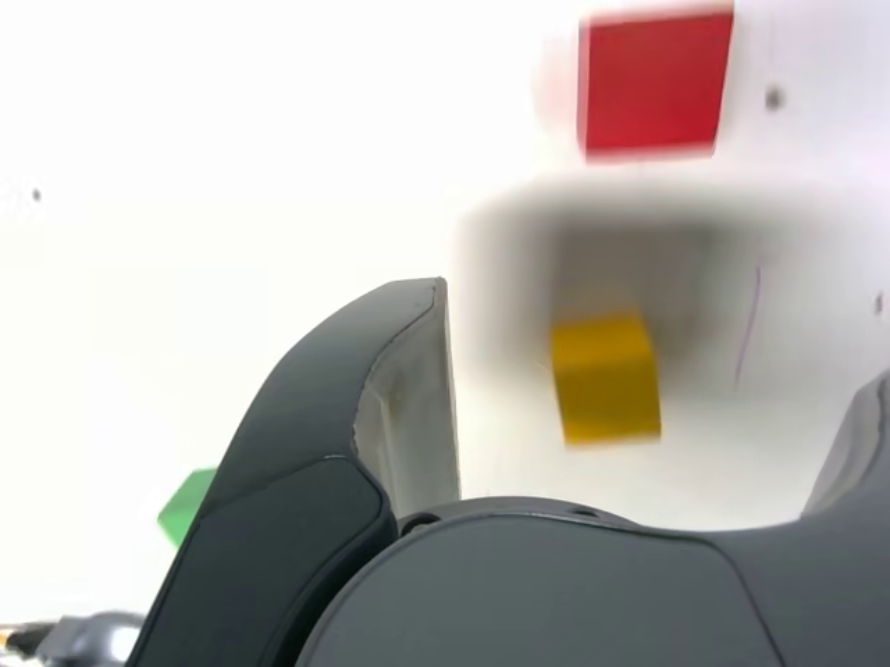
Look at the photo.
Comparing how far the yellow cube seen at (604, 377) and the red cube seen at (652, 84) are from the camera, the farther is the yellow cube.
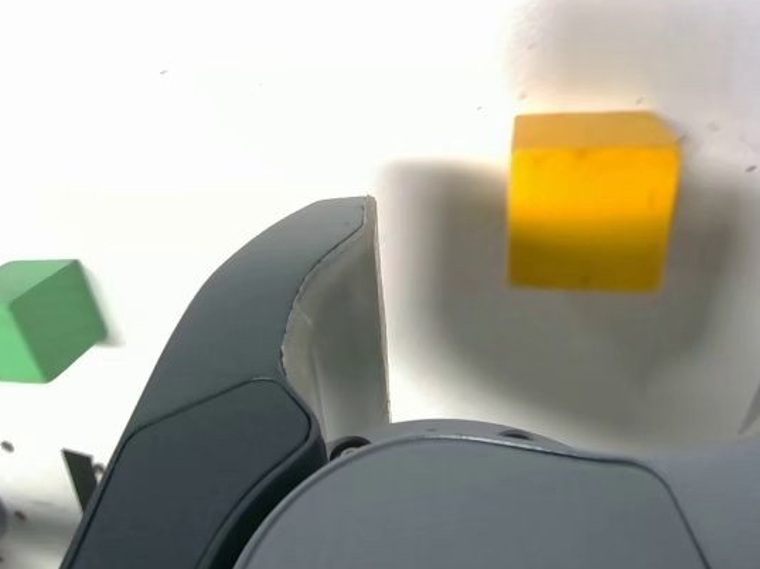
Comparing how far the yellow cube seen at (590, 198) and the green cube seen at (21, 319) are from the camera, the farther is the green cube.
